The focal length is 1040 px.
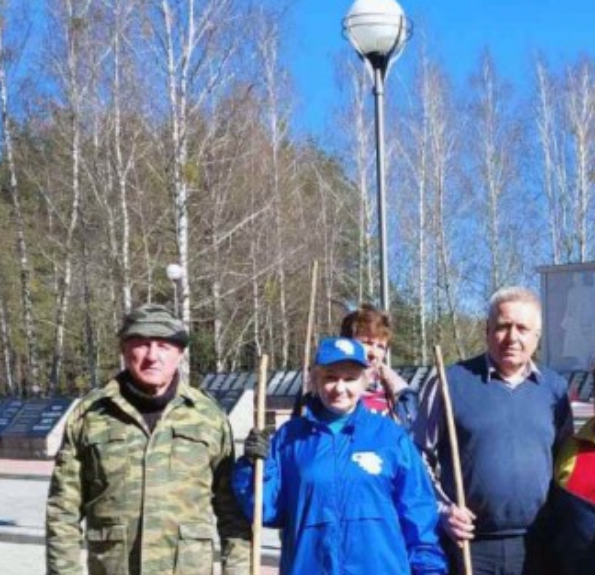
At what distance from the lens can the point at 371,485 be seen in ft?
10.9

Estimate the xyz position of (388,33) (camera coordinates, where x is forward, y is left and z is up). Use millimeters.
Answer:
(6578, -575, 1579)

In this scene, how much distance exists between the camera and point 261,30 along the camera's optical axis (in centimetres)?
2864

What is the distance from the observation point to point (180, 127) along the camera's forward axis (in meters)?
25.0

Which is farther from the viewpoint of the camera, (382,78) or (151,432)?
(382,78)

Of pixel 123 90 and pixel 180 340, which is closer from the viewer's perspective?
pixel 180 340

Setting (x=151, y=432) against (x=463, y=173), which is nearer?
(x=151, y=432)

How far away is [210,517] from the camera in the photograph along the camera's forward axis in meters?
3.47

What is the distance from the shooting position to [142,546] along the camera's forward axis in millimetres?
3313

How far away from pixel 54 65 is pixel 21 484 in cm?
1506

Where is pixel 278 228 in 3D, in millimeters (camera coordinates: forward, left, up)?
(30380, 522, 1677)

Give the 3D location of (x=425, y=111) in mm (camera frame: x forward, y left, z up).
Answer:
(34309, -4215, 5787)

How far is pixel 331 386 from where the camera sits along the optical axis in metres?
3.36

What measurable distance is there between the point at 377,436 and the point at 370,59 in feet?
12.6

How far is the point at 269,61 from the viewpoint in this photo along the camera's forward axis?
3096 centimetres

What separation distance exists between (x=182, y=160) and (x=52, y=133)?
5654 mm

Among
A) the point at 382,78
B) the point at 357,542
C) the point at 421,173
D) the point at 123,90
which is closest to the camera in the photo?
the point at 357,542

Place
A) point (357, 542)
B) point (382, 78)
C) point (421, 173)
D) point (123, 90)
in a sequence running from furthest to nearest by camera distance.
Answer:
point (421, 173) > point (123, 90) > point (382, 78) > point (357, 542)

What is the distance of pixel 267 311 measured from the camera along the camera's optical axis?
113ft

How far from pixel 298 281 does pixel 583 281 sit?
14721 mm

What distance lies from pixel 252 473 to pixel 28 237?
27159 mm

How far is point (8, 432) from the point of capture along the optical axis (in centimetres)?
1820

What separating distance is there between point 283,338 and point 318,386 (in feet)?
111
